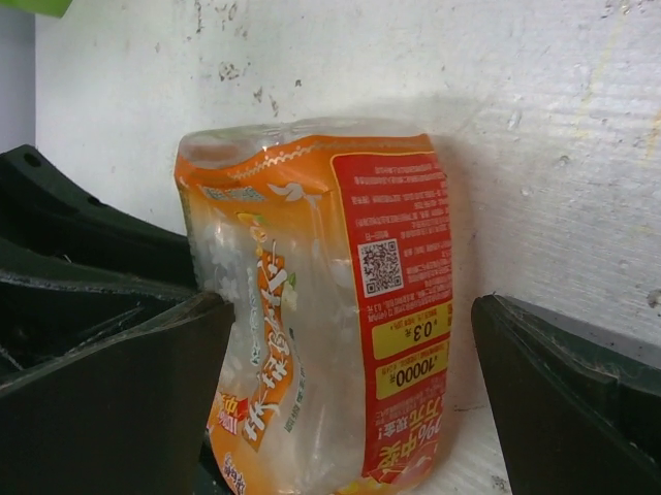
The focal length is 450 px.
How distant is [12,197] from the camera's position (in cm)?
20.6

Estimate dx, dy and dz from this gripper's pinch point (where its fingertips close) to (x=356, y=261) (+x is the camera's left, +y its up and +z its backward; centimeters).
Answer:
(0.0, 1.4, 3.0)

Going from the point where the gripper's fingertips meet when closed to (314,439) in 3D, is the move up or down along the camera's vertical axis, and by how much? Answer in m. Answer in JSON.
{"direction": "down", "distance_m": 0.041}

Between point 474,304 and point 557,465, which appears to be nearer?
point 557,465

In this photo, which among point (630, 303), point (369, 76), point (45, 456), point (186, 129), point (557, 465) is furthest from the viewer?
point (186, 129)

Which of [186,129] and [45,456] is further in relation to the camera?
[186,129]

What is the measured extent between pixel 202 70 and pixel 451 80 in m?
0.181

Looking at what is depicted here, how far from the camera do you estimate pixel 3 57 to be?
0.589 m

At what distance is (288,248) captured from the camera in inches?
5.26

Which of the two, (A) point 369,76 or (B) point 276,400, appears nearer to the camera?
(B) point 276,400

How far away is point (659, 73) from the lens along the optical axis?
0.110m

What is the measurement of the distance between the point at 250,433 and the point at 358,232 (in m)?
0.089

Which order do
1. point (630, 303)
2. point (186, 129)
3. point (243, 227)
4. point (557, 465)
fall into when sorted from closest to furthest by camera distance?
point (557, 465) → point (630, 303) → point (243, 227) → point (186, 129)

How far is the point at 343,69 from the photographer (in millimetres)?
193

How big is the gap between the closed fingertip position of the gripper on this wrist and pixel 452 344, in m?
0.042

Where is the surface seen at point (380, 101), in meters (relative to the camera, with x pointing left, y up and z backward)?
(-0.020, 0.059, -0.179)

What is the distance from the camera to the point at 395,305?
0.125 meters

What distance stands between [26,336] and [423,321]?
157 millimetres

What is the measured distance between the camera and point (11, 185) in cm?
20.5

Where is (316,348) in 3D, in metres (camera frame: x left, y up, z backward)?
(0.004, -0.030, -0.133)

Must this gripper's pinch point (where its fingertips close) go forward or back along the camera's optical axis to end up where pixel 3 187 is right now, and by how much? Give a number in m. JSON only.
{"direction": "forward", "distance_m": 0.055}

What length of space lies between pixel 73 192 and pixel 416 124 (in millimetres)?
164

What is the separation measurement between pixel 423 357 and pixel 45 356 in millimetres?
153

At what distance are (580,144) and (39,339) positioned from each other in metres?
0.210

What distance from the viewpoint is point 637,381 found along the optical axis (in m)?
0.072

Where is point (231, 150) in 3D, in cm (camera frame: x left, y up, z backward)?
(3.0, 3.0, -14.1)

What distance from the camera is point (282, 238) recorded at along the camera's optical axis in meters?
0.135
